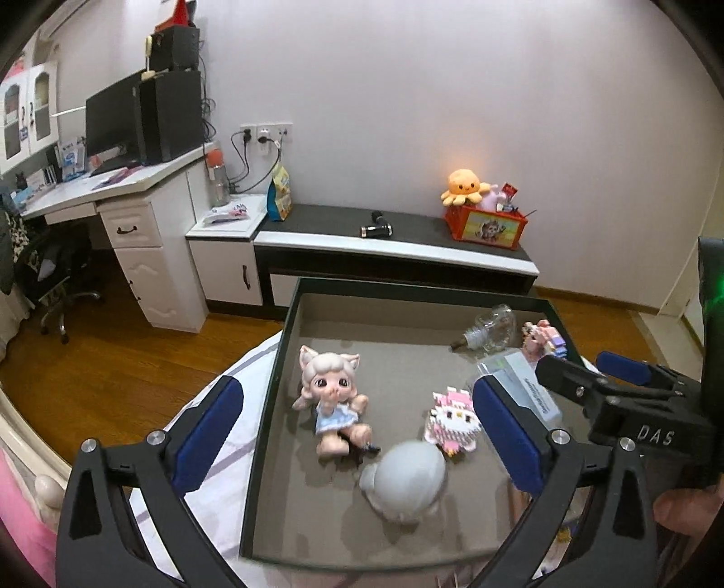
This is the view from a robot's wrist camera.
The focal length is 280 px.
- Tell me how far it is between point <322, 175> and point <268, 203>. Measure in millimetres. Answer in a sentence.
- The distance of point <322, 175> from point <268, 203> is about 294 mm.
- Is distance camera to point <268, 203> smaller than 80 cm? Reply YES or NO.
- NO
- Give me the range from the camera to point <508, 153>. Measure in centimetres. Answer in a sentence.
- From where the picture was taken, point <508, 153> is about 103.3 cm away.
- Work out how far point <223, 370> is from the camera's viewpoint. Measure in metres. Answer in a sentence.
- From the lens, point <223, 370> is about 1.028 m away.
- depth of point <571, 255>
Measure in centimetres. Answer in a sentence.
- From the viewpoint of this photo, point <571, 255> is 135.2 cm away.
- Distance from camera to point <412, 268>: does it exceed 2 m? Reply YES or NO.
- NO
